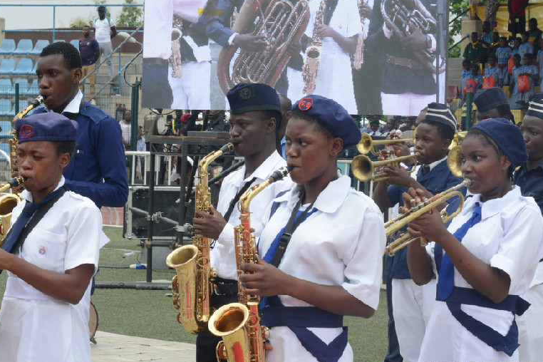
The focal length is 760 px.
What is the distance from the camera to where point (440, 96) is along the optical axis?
14.8 meters

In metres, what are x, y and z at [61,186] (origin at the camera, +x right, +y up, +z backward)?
(-0.99, -0.03, -3.64)

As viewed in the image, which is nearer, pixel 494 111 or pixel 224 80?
pixel 494 111

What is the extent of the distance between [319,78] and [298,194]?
11.7 meters

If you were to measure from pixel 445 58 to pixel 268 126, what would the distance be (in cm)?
1127

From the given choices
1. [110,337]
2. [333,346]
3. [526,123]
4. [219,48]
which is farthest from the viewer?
[219,48]

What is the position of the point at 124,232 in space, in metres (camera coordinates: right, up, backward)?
(-2.41, -0.85, -12.59)

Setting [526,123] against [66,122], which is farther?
[526,123]

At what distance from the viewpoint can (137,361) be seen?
21.6ft

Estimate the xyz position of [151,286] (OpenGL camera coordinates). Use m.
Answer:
(-1.59, -1.40, -10.18)

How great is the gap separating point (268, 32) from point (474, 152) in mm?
11693

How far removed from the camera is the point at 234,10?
15.1 metres

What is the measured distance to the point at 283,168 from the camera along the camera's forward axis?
3.46 metres

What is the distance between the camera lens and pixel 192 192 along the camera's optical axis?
11.0 m

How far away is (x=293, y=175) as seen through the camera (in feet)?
10.5

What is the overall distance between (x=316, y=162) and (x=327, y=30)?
12.1 metres

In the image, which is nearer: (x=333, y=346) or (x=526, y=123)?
(x=333, y=346)

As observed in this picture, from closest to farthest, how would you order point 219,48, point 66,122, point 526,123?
point 66,122 < point 526,123 < point 219,48

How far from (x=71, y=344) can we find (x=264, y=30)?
12.2 metres

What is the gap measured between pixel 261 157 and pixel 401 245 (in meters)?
0.89

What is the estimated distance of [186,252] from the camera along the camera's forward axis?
4.33 meters

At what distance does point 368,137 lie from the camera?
5.53 meters

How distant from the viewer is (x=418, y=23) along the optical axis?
14667mm
